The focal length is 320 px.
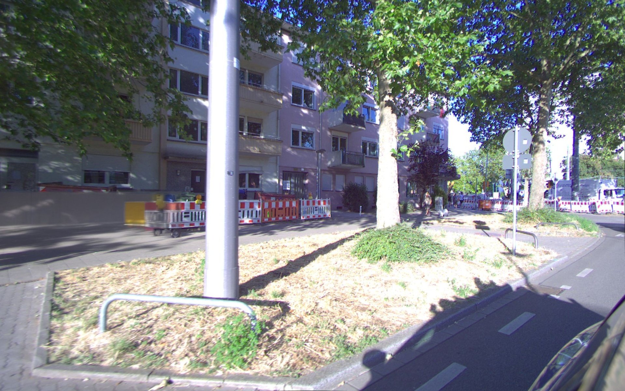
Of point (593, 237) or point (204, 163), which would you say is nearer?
point (593, 237)

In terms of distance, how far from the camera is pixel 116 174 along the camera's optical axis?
15.7m

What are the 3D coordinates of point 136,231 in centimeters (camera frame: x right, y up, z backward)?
(-574, -129, -1078)

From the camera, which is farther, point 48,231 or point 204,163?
point 204,163

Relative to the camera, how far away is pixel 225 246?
8156 millimetres

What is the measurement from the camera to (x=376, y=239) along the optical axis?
6.39 m

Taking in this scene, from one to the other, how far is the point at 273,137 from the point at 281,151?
7.30 feet

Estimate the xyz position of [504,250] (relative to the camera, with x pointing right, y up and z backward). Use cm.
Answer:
(471, -135, -777)

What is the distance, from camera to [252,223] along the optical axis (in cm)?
1432

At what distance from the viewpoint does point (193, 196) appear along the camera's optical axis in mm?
17615

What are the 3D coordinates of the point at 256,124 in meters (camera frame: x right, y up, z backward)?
(-3.67, 4.60, -23.02)

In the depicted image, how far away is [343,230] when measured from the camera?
1145 cm

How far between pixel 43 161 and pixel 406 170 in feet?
85.0

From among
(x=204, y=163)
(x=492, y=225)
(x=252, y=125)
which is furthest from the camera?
(x=252, y=125)

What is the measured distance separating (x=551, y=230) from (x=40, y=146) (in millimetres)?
20754

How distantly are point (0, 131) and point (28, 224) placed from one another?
4286mm

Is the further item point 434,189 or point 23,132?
point 434,189

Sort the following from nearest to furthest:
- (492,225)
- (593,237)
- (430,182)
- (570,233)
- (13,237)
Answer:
(13,237) < (593,237) < (570,233) < (492,225) < (430,182)

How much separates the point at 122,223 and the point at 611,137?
32.3m

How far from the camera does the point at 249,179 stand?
23797mm

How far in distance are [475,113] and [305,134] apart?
1157 cm

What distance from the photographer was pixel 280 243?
8.57 meters

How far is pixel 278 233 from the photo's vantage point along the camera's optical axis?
1116 cm
